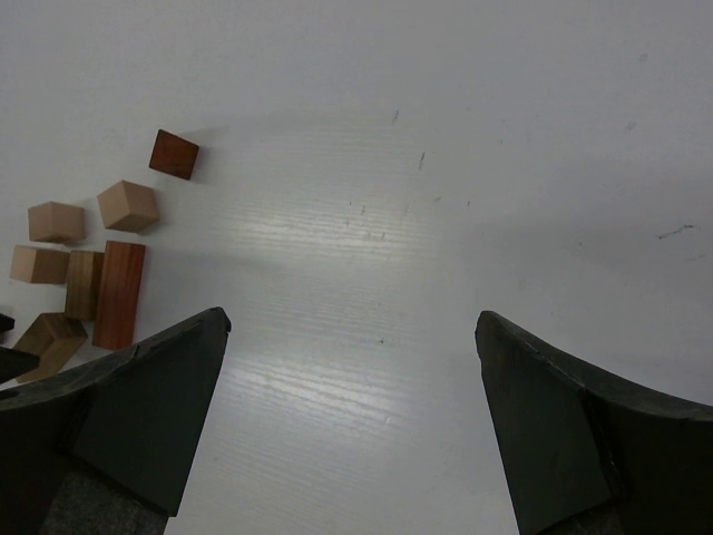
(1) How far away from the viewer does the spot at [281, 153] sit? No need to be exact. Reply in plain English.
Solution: The depth of the spot at [281, 153] is 33 centimetres.
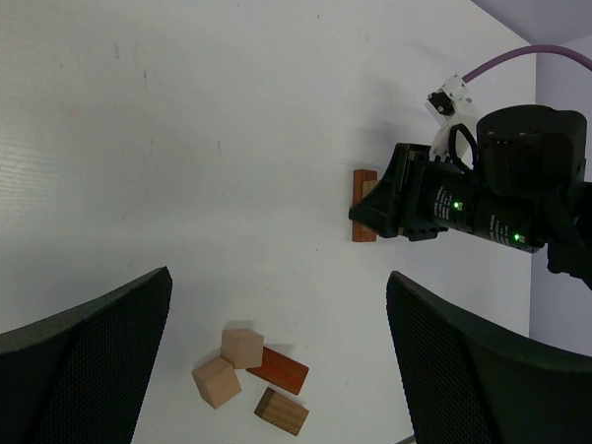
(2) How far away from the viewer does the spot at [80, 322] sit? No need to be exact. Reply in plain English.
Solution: The depth of the spot at [80, 322] is 9 centimetres.
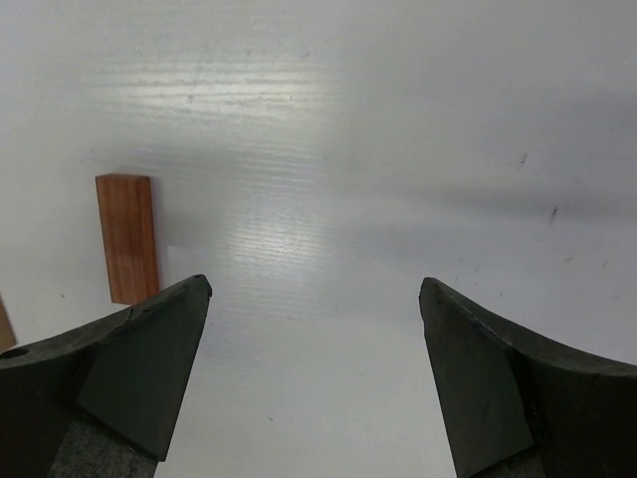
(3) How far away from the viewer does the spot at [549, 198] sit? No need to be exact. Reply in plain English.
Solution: The depth of the spot at [549, 198] is 22 centimetres.
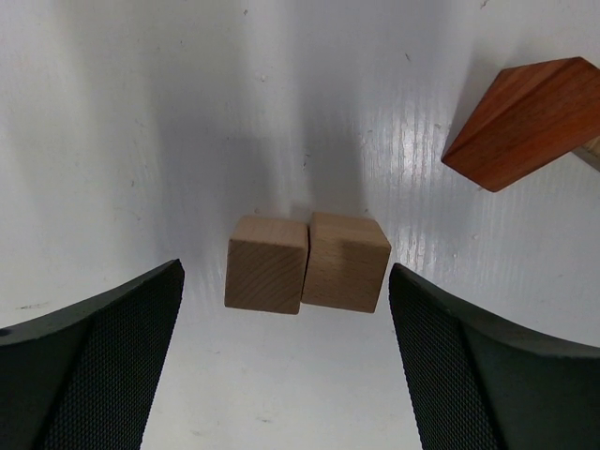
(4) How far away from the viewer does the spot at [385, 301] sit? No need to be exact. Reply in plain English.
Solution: The depth of the spot at [385, 301] is 18 centimetres.
